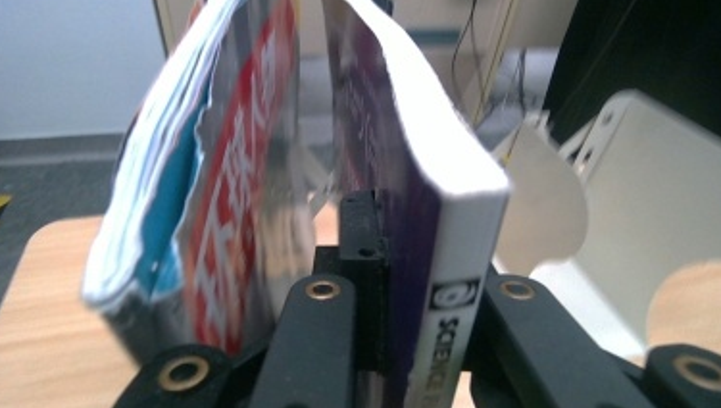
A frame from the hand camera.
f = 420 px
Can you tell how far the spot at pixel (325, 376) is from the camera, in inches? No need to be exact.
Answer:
The z-distance from the camera to the spot at pixel (325, 376) is 2in.
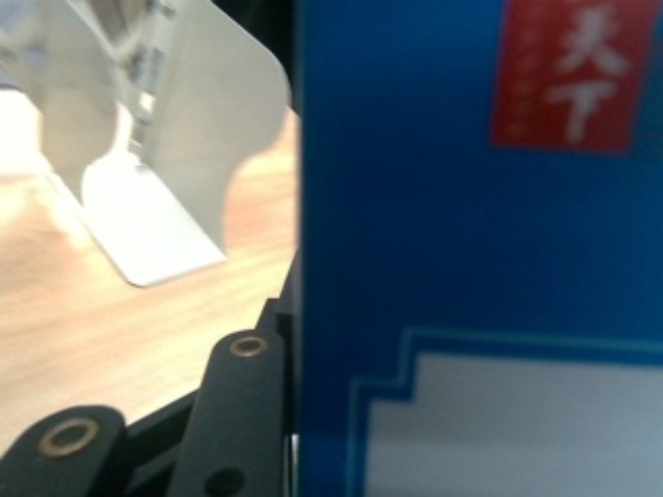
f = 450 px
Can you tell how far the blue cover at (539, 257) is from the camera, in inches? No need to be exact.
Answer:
The z-distance from the camera to the blue cover at (539, 257) is 2in.
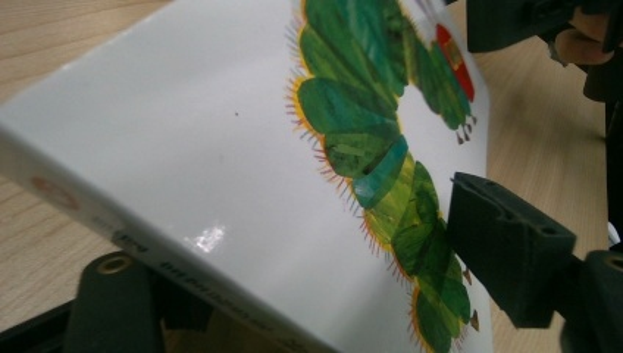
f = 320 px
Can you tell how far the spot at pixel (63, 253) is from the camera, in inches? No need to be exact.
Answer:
The z-distance from the camera to the spot at pixel (63, 253) is 3in.
